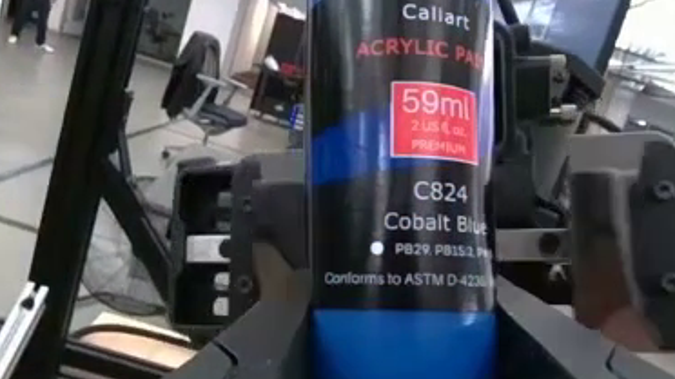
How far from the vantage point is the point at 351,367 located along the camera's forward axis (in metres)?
0.084

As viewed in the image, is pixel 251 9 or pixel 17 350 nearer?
pixel 17 350

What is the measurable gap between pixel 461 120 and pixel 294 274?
0.038 metres

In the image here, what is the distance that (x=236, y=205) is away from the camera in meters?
0.178

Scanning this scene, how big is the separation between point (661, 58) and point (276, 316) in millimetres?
5544

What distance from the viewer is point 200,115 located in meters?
4.751

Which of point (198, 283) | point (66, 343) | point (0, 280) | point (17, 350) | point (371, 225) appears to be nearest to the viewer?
point (371, 225)

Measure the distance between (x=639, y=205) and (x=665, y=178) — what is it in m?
0.012

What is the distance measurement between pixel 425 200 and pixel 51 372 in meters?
0.575

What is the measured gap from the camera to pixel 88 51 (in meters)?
0.492

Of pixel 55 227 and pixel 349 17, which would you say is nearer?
pixel 349 17

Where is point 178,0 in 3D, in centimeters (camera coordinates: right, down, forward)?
(-137.1, -162.9, 509.6)

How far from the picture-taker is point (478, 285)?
0.088 metres

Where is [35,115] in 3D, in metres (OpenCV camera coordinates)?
(-2.623, -0.646, 5.107)

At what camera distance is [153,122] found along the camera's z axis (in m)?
4.571

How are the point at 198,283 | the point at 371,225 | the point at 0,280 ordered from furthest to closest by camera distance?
1. the point at 0,280
2. the point at 198,283
3. the point at 371,225

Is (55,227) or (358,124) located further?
(55,227)

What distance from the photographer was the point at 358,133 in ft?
0.294

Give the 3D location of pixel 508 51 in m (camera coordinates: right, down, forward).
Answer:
(0.061, -0.049, 0.209)

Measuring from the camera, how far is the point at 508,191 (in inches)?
7.71

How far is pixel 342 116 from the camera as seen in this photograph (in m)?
0.091

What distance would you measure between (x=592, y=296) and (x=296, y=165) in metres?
0.088
